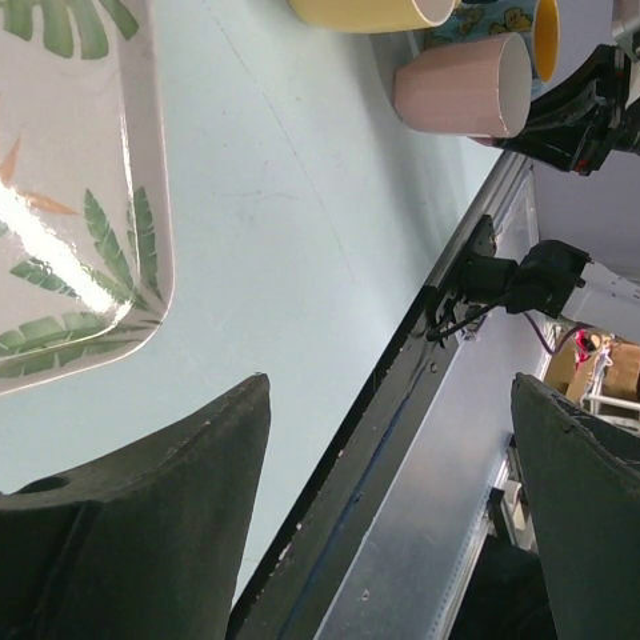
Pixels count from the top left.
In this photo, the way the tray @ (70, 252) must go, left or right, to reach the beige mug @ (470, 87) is right.
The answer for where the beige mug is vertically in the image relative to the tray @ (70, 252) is up.
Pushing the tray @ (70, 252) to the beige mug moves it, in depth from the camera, farther
